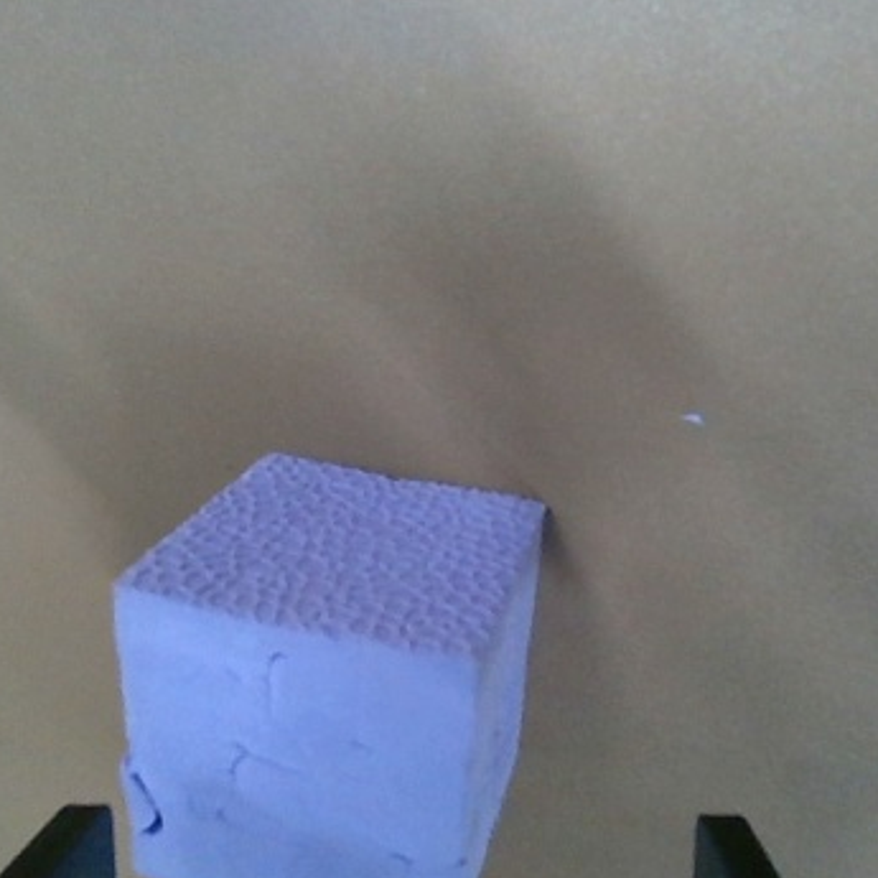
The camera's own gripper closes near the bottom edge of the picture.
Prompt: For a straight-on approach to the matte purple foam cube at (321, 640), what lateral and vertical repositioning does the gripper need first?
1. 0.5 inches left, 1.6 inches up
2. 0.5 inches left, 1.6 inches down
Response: 1

